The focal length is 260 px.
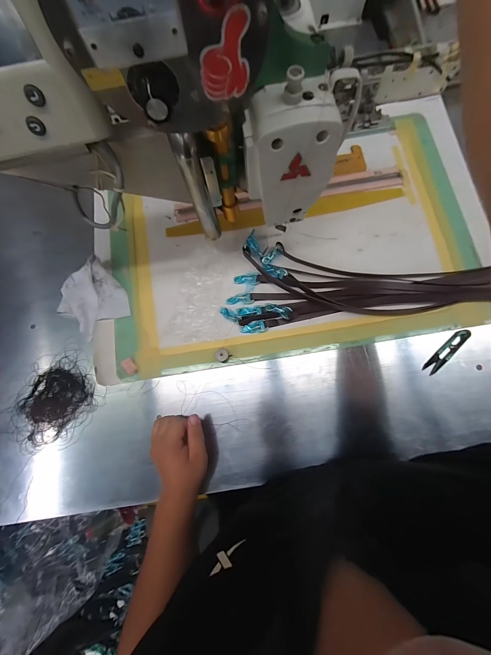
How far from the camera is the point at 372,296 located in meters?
0.477

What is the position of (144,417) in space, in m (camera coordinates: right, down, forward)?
(-0.184, 0.164, 0.469)

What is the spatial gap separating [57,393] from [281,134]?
0.542 metres

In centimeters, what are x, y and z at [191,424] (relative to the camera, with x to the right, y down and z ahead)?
(-8.3, 15.0, 39.8)

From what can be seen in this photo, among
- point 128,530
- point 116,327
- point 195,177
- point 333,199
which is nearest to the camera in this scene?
point 195,177

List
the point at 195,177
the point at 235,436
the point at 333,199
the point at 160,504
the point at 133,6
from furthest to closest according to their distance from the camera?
the point at 333,199 > the point at 235,436 > the point at 160,504 > the point at 195,177 > the point at 133,6

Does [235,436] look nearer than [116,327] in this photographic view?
Yes

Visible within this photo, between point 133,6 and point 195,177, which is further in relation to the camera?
point 195,177

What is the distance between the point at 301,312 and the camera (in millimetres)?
474

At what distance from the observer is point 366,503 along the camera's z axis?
0.865 ft

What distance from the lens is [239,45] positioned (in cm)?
18.3

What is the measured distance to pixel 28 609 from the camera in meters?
0.513

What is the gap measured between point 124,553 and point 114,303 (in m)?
0.624

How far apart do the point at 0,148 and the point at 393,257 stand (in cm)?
58.3

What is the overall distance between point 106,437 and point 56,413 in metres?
0.101

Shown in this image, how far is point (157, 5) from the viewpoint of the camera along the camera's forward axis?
0.509 ft

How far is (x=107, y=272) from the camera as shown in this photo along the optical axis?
503mm

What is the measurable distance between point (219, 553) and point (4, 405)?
0.469 metres

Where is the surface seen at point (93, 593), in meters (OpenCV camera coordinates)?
(-0.332, 0.579, 0.561)

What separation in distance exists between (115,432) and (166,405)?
0.327 ft

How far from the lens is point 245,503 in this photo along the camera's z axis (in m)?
0.376

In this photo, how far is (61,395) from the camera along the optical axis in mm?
472

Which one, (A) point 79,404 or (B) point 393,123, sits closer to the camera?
(A) point 79,404
